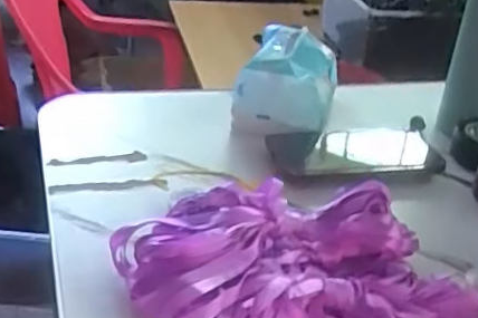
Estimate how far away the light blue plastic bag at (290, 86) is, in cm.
74.9
